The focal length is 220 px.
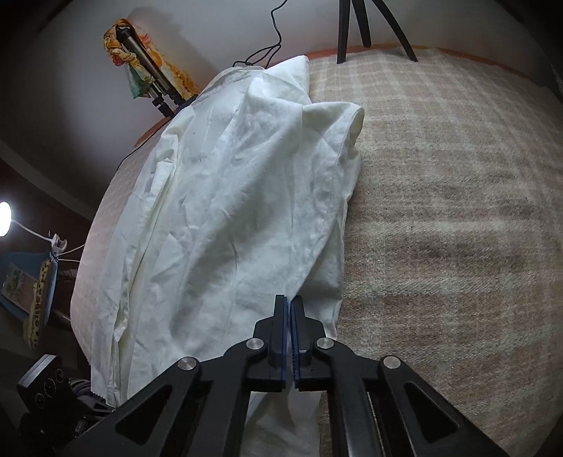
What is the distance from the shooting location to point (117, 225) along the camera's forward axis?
0.921ft

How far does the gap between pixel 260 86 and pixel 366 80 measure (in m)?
0.13

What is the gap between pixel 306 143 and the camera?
0.481ft

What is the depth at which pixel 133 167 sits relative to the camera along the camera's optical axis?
1.309ft

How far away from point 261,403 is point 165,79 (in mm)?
589

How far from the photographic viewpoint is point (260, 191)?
0.14 meters

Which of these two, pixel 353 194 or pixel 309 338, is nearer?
pixel 309 338

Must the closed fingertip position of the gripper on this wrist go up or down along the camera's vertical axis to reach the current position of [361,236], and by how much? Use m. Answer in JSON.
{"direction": "up", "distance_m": 0.041}

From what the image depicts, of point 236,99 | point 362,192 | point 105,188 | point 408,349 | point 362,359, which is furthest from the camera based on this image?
point 105,188

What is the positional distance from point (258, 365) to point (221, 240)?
0.09 meters

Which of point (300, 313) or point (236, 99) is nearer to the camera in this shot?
point (300, 313)

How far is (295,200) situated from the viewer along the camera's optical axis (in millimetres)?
141

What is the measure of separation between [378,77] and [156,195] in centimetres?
31.6

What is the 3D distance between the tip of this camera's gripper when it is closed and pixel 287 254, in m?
0.03

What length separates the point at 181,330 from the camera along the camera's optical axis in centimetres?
14.3

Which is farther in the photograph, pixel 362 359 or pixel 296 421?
pixel 296 421

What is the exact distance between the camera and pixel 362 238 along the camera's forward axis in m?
0.13

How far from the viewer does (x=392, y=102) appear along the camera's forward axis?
0.556 feet

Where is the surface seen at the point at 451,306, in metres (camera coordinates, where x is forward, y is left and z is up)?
(0.091, -0.096, -0.036)

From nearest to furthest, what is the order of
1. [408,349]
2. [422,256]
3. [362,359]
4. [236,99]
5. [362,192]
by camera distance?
[362,359], [408,349], [422,256], [362,192], [236,99]

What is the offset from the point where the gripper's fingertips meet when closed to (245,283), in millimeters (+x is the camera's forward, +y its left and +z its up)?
(6, 25, 11)

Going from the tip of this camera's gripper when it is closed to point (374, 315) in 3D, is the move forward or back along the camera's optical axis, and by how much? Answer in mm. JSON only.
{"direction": "back", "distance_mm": 21}

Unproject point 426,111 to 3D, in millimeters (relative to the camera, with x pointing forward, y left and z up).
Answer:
(150, -143, 131)

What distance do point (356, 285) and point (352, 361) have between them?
0.06 m

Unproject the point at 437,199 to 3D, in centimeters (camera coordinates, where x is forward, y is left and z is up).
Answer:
(12.0, -10.8, 3.1)

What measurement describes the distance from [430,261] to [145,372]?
243 millimetres

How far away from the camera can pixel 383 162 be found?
0.15m
